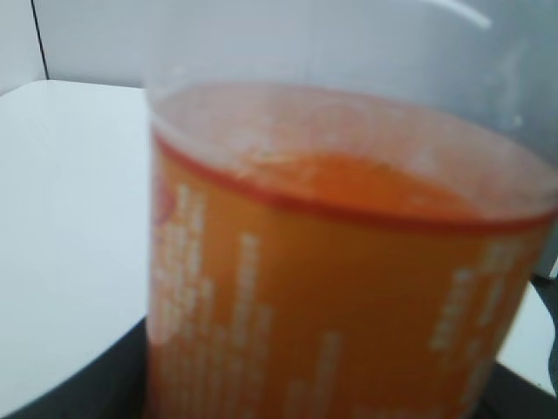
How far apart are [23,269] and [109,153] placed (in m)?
0.189

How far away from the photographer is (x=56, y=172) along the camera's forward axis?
436 millimetres

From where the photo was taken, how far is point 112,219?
0.375 meters

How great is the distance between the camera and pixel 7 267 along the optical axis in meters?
0.318

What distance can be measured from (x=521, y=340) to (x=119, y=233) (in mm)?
308

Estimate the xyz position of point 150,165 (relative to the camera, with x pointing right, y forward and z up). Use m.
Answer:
(-0.136, 0.455, 0.031)

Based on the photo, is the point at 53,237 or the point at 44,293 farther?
the point at 53,237

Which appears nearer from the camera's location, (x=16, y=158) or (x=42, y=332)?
(x=42, y=332)

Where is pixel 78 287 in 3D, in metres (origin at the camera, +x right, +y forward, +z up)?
(-0.141, 0.304, -0.065)

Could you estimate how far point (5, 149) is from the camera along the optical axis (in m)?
0.470

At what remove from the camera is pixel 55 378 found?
24.4 centimetres

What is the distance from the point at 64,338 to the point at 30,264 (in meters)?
0.084

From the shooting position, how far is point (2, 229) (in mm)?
355

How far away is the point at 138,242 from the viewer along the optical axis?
0.350 m

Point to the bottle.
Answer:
(349, 280)

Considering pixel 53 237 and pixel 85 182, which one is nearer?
pixel 53 237

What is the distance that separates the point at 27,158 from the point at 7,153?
0.028 m

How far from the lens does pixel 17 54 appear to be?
1.976ft
